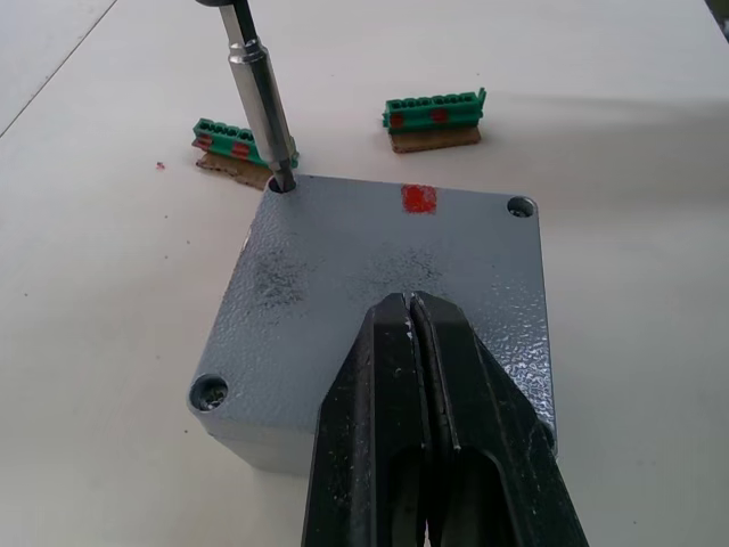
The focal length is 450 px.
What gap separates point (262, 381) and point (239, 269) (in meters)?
0.029

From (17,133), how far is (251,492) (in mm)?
191

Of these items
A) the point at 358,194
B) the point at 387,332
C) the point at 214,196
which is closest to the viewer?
the point at 387,332

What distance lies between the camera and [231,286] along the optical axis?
10.0cm

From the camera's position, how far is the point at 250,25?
89 mm

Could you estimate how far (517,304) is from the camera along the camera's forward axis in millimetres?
93

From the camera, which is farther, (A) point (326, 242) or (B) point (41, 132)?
(B) point (41, 132)

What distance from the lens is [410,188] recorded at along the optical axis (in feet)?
0.387

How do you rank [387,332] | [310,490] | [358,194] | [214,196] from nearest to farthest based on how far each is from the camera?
1. [310,490]
2. [387,332]
3. [358,194]
4. [214,196]

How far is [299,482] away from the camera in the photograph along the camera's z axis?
0.385 feet

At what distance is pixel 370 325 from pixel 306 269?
2.3 centimetres

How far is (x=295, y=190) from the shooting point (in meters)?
0.116

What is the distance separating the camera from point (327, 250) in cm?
10.6

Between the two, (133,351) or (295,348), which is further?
(133,351)

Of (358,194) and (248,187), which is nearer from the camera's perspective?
(358,194)

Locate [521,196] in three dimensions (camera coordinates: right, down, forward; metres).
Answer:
(0.041, -0.019, 0.117)

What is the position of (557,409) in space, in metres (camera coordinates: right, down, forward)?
(0.054, 0.039, 0.124)

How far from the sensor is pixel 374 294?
0.307ft

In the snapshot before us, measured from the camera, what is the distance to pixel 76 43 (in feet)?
0.786

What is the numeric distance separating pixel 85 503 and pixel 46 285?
7.7cm

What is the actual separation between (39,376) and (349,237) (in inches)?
4.17

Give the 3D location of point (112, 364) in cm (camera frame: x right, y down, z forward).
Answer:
(-7.7, 2.9, 13.7)
